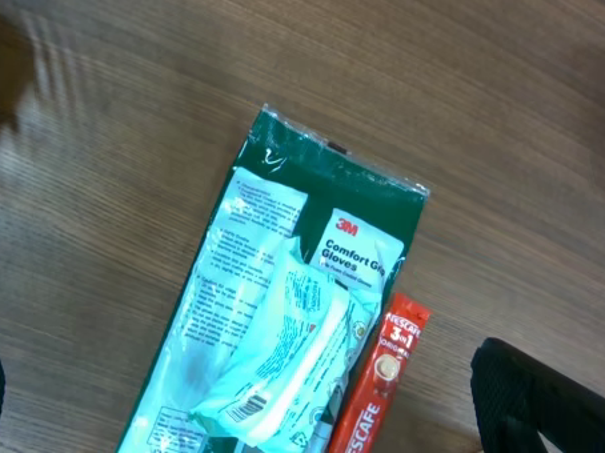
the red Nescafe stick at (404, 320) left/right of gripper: right
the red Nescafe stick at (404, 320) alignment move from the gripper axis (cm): 11 right, 13 down
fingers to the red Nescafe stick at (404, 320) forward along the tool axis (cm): 17
